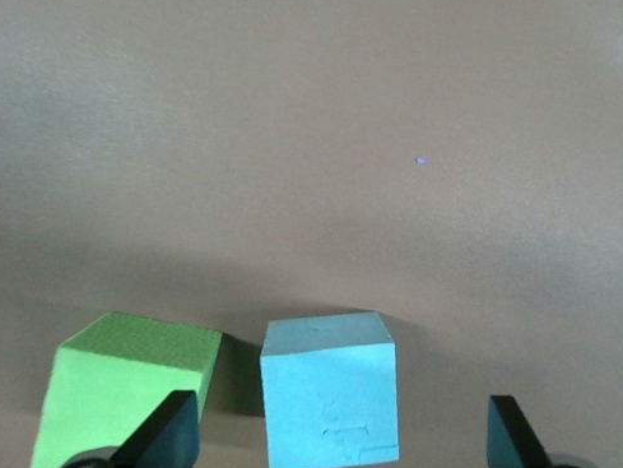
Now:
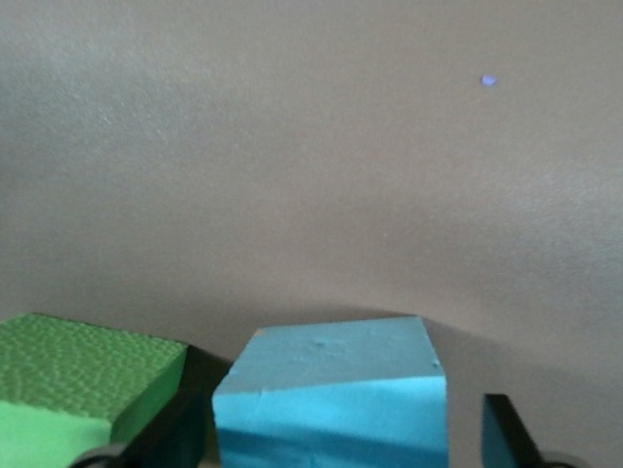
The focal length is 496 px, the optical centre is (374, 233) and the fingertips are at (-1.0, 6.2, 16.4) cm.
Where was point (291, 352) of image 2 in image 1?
[298, 334]
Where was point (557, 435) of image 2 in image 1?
[465, 388]
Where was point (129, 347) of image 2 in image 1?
[187, 334]
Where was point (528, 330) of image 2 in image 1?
[445, 319]
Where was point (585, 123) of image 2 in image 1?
[482, 188]
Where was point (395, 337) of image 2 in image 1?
[362, 324]
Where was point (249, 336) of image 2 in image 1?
[265, 325]
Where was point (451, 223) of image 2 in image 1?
[397, 250]
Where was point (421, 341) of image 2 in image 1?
[379, 325]
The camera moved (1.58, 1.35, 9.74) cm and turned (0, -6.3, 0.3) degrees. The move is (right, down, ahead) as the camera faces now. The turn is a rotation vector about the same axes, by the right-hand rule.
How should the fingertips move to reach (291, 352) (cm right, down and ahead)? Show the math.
Same point in image 1: (298, 334)
Lens distortion: small
Without the rotation = (298, 334) rotated by (0, 6.3, -0.3) degrees = (354, 333)
Disparity in x = 354 - 291 = 63 px
Pixels from centre = 354 - 374 = -20 px
Depth = (focal length × move right - pixels from centre × move ahead) / disparity = (496 × 1.58 - (-20) × 9.74) / 63 = (783.68 - (-194.8)) / 63 = 978.48 / 63 = 15.5 cm
Right of the camera = (x - centre x) × depth / focal length = (291 - 374) × 15.5 / 496 = -2.6 cm
Down from the camera = (y - centre y) × depth / focal length = (352 - 233) × 15.5 / 496 = 3.7 cm
Offset = (right, down, depth) - fingertips = (-2.6, 3.7, 15.5) - (-1.0, 6.2, 16.4) = (-1.6, -2.5, -0.9) cm
Between the fingers? no
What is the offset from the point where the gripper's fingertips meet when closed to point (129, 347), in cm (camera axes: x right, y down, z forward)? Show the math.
Same point in image 1: (187, 334)
Lens distortion: small
Without the rotation = (187, 334) rotated by (0, 6.3, -0.3) degrees = (248, 331)
Disparity in x = 248 - 129 = 119 px
Pixels from centre = 248 - 374 = -126 px
Depth = (focal length × move right - pixels from centre × move ahead) / disparity = (496 × 1.58 - (-126) × 9.74) / 119 = (783.68 - (-1227.24)) / 119 = 2010.92 / 119 = 16.9 cm
Right of the camera ≈ -8.5 cm
Down from the camera ≈ 3.9 cm
Offset = (right, down, depth) - fingertips = (-8.5, 3.9, 16.9) - (-1.0, 6.2, 16.4) = (-7.5, -2.3, 0.5) cm
Between the fingers? no
